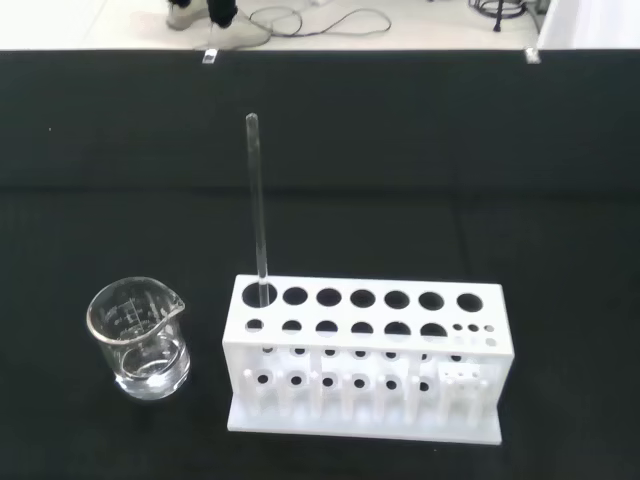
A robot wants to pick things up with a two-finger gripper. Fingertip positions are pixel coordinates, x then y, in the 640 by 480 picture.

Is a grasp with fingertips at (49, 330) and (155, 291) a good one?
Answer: No

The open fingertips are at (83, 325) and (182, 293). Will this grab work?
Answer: Yes

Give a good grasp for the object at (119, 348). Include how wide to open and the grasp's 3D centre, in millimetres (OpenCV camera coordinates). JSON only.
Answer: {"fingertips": [[87, 350], [193, 307]], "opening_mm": 90, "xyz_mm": [-152, 74, 517]}

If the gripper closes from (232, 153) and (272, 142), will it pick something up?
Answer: Yes

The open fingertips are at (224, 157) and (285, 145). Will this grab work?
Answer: Yes

